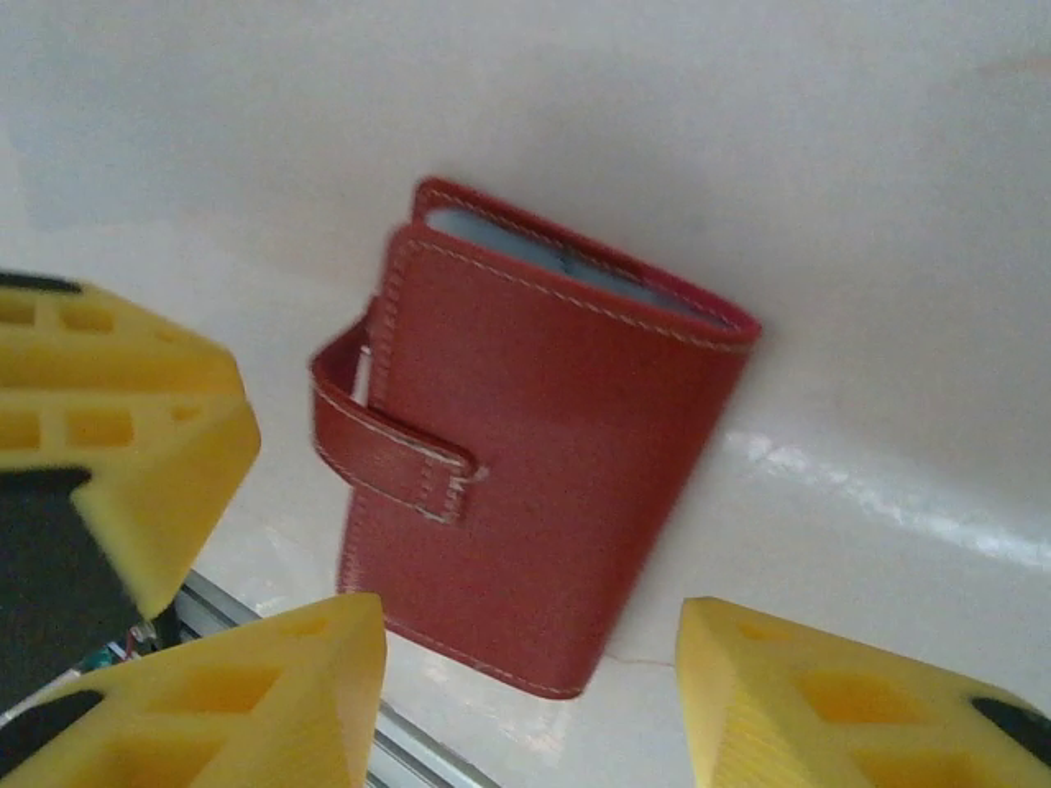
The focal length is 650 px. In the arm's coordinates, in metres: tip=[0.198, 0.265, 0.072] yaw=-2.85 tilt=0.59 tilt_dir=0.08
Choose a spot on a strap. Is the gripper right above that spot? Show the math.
Strap: pixel (381, 455)
Where the gripper would land: (650, 504)
Error right in the picture ≈ -0.053 m
Error up in the picture ≈ 0.004 m
Picture right, in the arm's axes = (cos(yaw), sin(yaw)) = (cos(-2.85), sin(-2.85)) = (-0.958, -0.287)
Picture up, in the arm's axes = (-sin(yaw), cos(yaw)) = (0.287, -0.958)
Move = error right × picture right + error up × picture up = -0.053 × (-0.958, -0.287) + 0.004 × (0.287, -0.958) = (0.052, 0.011) m
New position = tip + move = (0.198, 0.265) + (0.052, 0.011) = (0.250, 0.276) m
Length of the move = √(0.052² + 0.011²) = 0.053 m
Lined up (within 0.02 m)? 0.053 ≥ 0.02, so no
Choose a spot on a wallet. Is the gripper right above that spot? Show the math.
Wallet: pixel (516, 447)
Where the gripper would land: (650, 504)
Error right in the picture ≈ -0.025 m
Error up in the picture ≈ 0.011 m
Picture right, in the arm's axes = (cos(yaw), sin(yaw)) = (cos(-2.85), sin(-2.85)) = (-0.958, -0.287)
Picture up, in the arm's axes = (-sin(yaw), cos(yaw)) = (0.287, -0.958)
Move = error right × picture right + error up × picture up = -0.025 × (-0.958, -0.287) + 0.011 × (0.287, -0.958) = (0.027, -0.003) m
New position = tip + move = (0.198, 0.265) + (0.027, -0.003) = (0.225, 0.262) m
Length of the move = √(0.027² + (-0.003)²) = 0.027 m
Lined up (within 0.02 m)? 0.027 ≥ 0.02, so no
